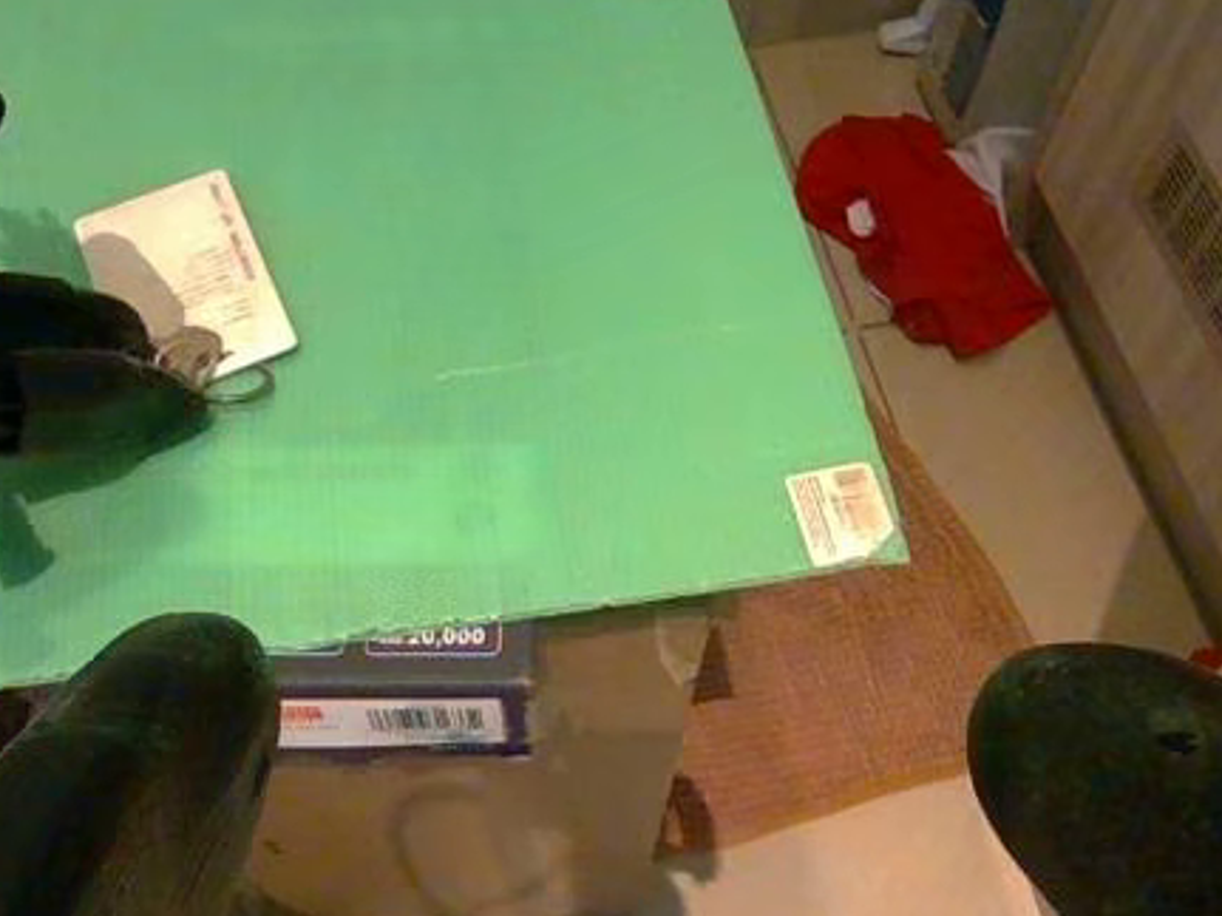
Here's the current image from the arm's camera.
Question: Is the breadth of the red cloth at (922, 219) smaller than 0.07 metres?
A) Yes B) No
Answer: B

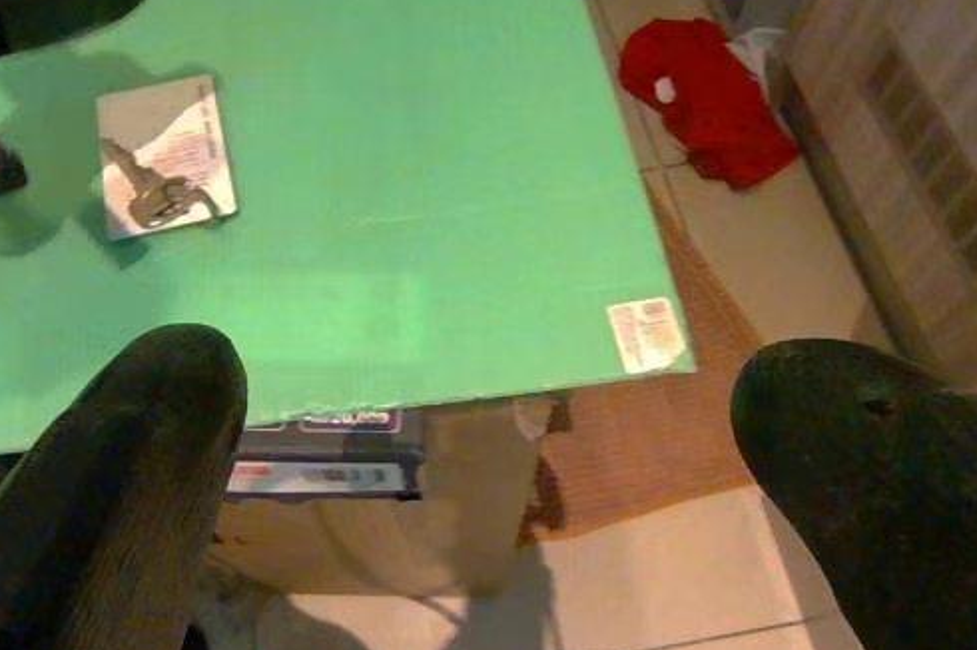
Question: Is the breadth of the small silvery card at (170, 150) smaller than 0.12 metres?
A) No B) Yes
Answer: B

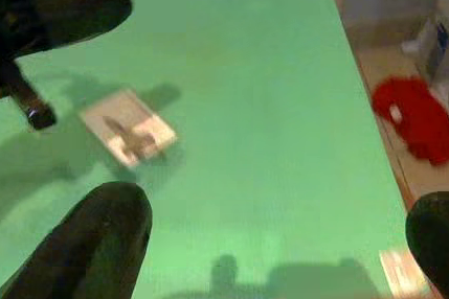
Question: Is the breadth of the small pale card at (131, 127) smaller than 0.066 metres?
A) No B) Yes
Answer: B

